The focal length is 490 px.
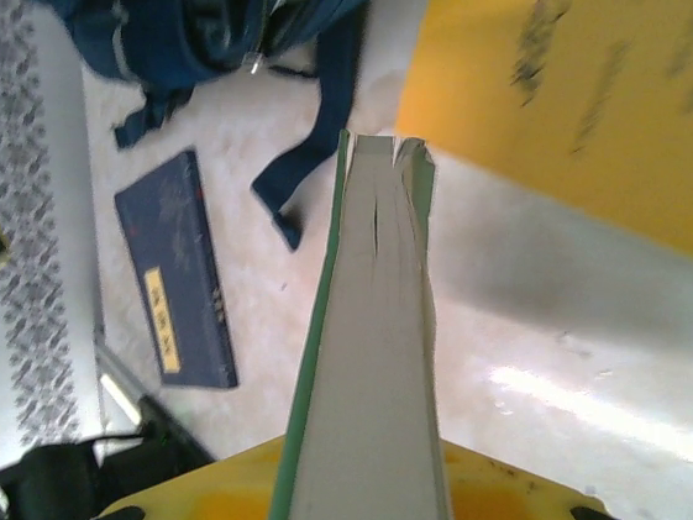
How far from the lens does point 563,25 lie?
139 millimetres

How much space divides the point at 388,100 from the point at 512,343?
0.117 meters

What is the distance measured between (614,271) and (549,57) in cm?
6.8

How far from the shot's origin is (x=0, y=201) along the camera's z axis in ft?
2.009

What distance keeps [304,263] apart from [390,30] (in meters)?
0.130

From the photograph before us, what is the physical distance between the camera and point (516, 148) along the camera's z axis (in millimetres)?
154

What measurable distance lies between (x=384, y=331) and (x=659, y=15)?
0.118 metres

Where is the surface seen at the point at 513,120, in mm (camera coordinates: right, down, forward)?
(53, -44, 154)

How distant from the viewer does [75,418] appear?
71.0cm

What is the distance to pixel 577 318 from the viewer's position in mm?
161

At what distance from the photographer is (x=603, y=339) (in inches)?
6.11

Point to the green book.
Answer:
(369, 378)

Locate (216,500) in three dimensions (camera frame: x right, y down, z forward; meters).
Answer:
(-0.019, 0.035, 0.070)

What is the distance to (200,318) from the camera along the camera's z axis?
379 mm

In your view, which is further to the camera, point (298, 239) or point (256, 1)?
point (298, 239)

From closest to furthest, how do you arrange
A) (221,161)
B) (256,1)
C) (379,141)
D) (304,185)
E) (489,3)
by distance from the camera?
(379,141) < (489,3) < (256,1) < (304,185) < (221,161)

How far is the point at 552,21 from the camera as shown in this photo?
141 millimetres

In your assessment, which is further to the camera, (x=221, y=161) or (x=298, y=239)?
(x=221, y=161)
